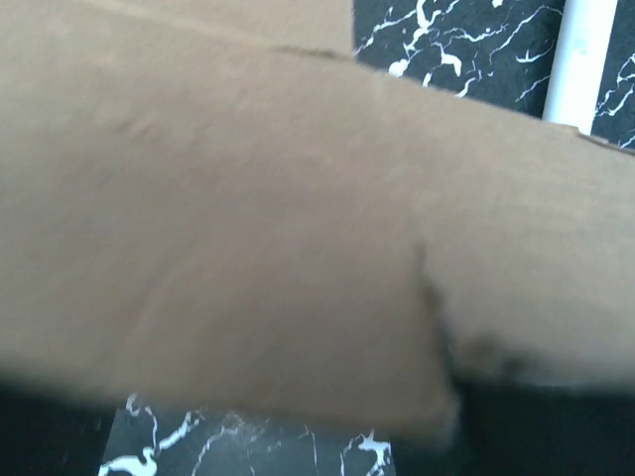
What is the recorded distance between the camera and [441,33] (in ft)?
0.883

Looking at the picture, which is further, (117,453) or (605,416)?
(117,453)

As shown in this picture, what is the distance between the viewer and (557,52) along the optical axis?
10.49 inches

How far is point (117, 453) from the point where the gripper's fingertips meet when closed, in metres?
0.166

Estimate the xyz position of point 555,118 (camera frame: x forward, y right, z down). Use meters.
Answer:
(0.261, 0.136, -0.069)

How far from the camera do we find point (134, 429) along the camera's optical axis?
238 mm

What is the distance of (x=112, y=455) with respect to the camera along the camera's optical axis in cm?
23.5

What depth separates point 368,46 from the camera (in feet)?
0.857

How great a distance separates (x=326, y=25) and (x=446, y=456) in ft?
0.770

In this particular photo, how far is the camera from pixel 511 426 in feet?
0.211

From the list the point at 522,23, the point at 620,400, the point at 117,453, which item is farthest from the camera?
the point at 522,23

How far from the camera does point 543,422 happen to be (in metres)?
0.059

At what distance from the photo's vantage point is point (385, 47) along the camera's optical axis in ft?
0.863

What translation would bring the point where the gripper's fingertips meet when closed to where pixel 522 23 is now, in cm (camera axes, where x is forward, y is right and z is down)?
(13.0, 14.8, -15.2)

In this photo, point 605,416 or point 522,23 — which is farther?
point 522,23

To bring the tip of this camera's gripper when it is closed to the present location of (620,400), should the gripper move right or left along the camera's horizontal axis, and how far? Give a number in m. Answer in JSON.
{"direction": "right", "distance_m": 0.054}

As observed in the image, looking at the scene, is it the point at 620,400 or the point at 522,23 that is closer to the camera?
the point at 620,400

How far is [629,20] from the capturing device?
0.290 meters

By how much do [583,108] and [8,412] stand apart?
29.4 cm

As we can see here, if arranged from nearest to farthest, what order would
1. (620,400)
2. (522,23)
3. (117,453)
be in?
(620,400), (117,453), (522,23)

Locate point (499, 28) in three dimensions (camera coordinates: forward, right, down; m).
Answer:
(0.275, 0.111, -0.129)

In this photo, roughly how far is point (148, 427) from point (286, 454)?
0.271 feet

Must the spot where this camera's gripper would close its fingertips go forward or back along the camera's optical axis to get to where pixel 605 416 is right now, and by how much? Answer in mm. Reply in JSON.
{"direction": "back", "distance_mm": 96}

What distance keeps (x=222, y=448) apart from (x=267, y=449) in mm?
26

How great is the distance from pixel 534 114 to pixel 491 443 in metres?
0.259

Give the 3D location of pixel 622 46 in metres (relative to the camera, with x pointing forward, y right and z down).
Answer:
(0.289, 0.192, -0.121)
